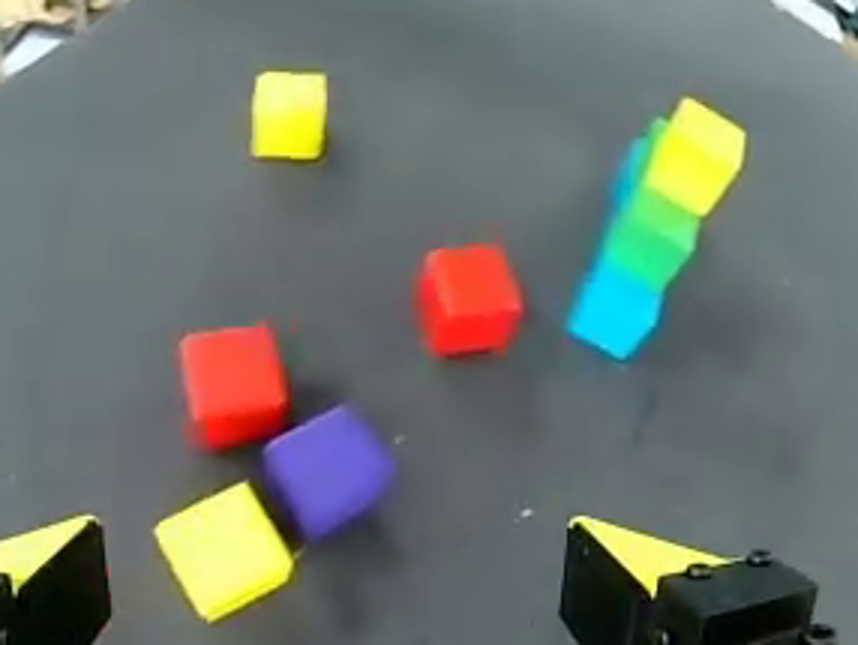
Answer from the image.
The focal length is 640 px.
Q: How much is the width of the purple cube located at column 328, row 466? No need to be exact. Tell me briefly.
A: roughly 0.04 metres
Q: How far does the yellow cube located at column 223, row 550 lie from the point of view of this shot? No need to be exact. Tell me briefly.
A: Maybe 0.17 metres.
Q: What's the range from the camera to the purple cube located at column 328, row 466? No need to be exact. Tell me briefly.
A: Approximately 0.19 metres.
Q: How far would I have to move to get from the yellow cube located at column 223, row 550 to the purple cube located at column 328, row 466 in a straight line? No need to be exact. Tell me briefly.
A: 0.04 metres
